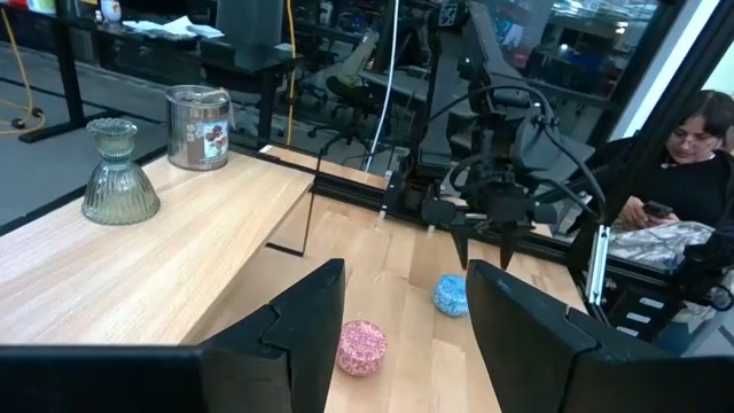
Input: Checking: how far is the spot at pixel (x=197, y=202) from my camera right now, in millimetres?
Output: Estimated at 429 mm.
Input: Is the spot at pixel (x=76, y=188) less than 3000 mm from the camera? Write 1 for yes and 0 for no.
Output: 1
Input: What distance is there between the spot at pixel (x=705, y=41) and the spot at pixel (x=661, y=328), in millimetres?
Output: Looks like 575 mm.
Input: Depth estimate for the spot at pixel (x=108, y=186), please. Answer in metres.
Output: It's roughly 0.358 m from the lens.
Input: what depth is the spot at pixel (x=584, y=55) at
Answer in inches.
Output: Estimated at 131.1 in.
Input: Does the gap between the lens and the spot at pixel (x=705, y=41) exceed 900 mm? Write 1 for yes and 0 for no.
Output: 0
